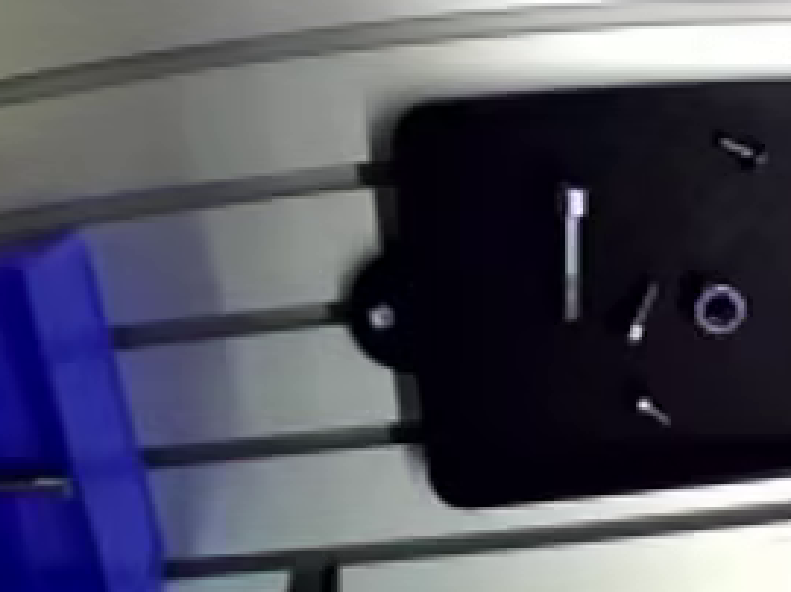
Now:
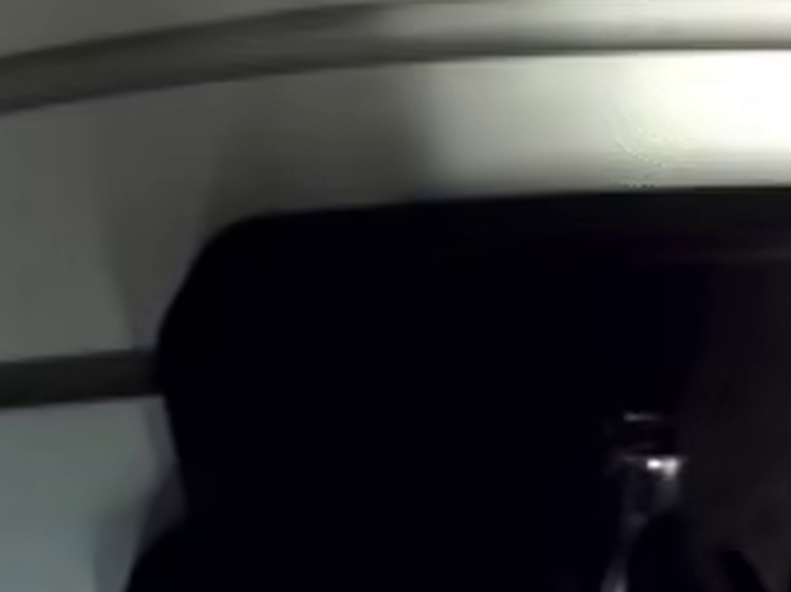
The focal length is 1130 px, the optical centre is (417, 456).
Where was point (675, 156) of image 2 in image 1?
[600, 73]
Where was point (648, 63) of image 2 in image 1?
[587, 35]
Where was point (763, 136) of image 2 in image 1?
[637, 63]
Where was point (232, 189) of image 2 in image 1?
[416, 90]
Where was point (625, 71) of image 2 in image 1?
[577, 39]
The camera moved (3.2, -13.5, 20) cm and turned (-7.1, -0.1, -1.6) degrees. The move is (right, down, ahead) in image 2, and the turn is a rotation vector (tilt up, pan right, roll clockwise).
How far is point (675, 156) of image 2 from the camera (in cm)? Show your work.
In image 1: (600, 73)
Lens distortion: too large to triangulate
Depth by eye ≈ 15.8 cm
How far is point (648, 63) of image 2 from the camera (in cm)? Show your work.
In image 1: (587, 35)
Lens distortion: too large to triangulate
Depth by eye ≈ 15.1 cm
